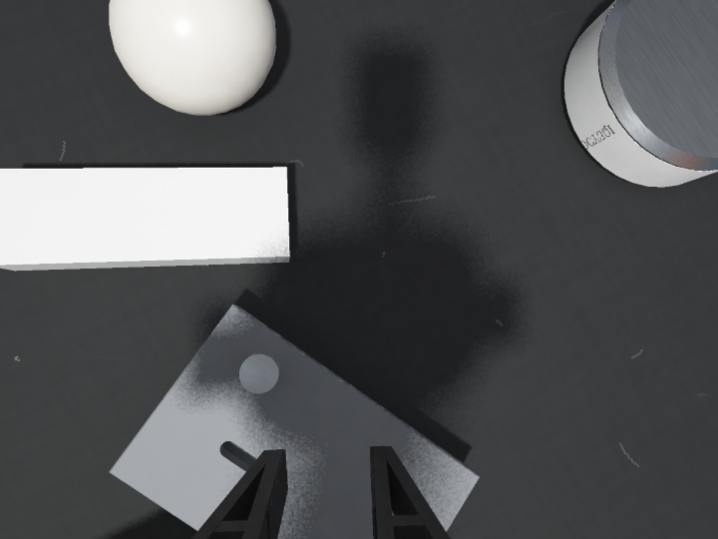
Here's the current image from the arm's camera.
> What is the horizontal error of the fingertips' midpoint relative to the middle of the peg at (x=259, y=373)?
~3cm.
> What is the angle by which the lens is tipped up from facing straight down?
~10°.
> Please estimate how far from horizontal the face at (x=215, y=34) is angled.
~37°.
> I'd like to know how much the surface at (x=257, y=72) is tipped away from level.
~79°.
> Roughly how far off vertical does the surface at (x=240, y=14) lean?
~52°.
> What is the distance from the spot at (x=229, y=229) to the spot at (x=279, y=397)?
~6cm.
